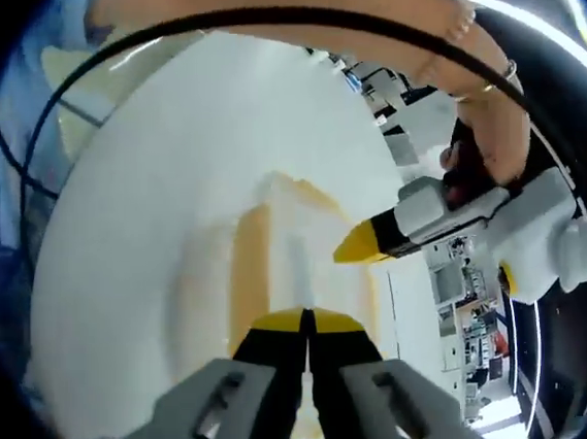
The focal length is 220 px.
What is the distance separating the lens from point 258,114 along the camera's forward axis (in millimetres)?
313

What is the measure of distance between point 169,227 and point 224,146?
122mm

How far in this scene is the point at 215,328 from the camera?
15.4 cm

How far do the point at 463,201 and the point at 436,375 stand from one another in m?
0.904

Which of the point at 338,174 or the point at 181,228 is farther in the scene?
the point at 338,174

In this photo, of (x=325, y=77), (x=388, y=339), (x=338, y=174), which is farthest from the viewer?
(x=325, y=77)

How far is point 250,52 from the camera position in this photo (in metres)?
0.383

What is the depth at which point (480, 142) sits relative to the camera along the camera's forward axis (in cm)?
8.6

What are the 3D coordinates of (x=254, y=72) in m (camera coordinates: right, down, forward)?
(-0.084, -0.293, 0.359)

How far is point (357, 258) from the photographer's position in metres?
0.157

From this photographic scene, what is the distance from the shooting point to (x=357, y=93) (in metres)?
1.396

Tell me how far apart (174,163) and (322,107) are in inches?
19.99

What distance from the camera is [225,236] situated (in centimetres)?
19.8

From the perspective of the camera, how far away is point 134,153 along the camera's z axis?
15.0 cm

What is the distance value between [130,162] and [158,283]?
10.5 centimetres

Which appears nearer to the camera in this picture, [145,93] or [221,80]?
[145,93]

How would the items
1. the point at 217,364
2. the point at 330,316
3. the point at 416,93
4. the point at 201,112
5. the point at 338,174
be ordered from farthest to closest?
the point at 416,93, the point at 338,174, the point at 201,112, the point at 330,316, the point at 217,364

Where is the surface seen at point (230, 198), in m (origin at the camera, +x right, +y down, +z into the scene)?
(-0.066, -0.022, 0.219)

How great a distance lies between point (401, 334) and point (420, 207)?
1.454ft

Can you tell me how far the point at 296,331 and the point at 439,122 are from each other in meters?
3.388

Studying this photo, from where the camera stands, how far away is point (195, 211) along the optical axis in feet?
0.601

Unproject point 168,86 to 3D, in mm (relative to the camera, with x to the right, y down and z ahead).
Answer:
(-156, -161, 196)

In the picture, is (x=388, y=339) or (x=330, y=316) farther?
(x=388, y=339)
